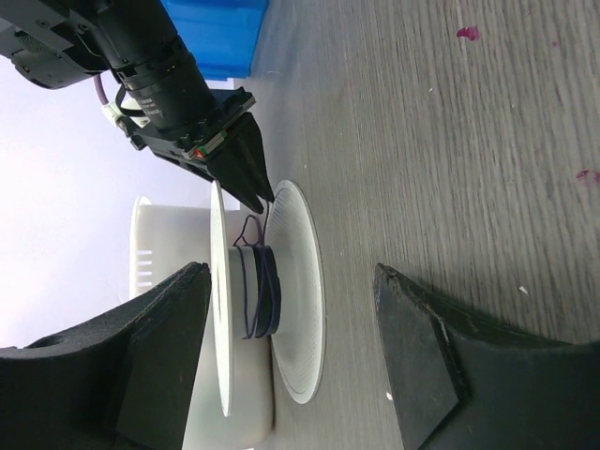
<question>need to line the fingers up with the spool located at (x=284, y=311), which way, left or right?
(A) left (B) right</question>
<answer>A</answer>
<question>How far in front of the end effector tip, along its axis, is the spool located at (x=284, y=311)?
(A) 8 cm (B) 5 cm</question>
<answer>A</answer>
